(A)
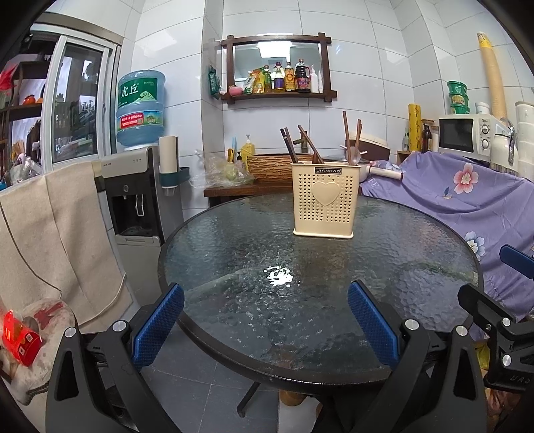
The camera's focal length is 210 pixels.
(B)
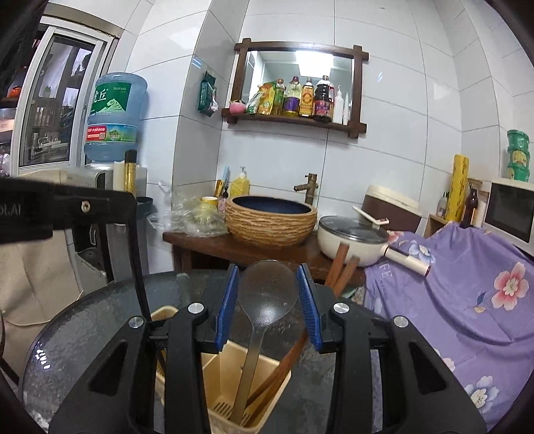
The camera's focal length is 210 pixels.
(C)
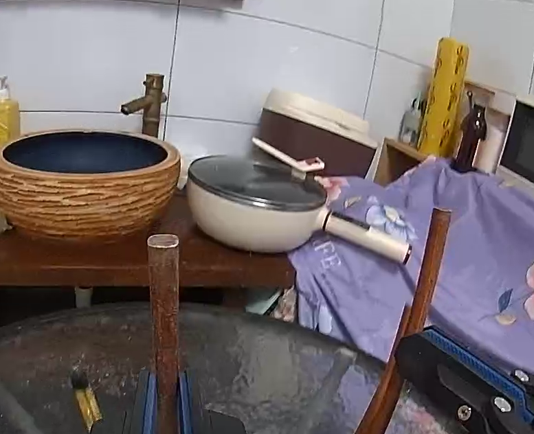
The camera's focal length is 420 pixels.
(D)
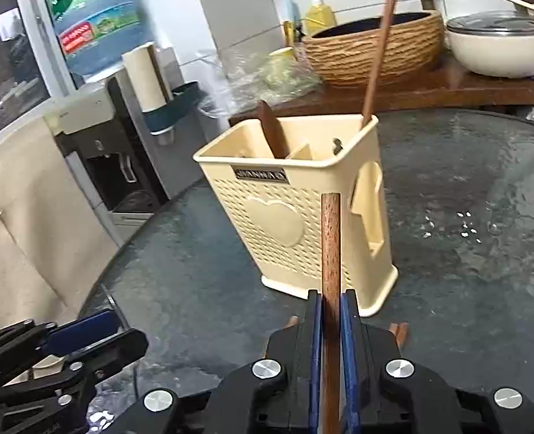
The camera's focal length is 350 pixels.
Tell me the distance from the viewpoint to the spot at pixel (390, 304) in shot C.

800 millimeters

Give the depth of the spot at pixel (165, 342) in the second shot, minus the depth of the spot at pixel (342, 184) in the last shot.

-151 millimeters

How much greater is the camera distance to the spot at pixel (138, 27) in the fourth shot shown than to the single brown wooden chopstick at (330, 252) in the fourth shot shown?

761 millimeters

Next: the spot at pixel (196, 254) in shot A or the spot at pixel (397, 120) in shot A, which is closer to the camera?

The spot at pixel (196, 254) in shot A

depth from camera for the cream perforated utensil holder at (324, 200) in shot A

400 millimeters

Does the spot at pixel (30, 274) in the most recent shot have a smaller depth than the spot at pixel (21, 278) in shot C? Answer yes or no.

No

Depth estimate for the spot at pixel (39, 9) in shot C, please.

829 millimeters

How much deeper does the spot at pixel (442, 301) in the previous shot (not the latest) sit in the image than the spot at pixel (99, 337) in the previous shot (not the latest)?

273 millimeters

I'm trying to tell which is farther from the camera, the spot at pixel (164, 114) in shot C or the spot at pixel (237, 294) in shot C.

The spot at pixel (164, 114) in shot C

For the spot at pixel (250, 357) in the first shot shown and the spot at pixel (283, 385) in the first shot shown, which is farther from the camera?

The spot at pixel (250, 357) in the first shot shown

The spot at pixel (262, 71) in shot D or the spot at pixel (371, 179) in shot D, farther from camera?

The spot at pixel (262, 71) in shot D

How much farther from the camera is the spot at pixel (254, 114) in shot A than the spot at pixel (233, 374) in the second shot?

1096 millimeters

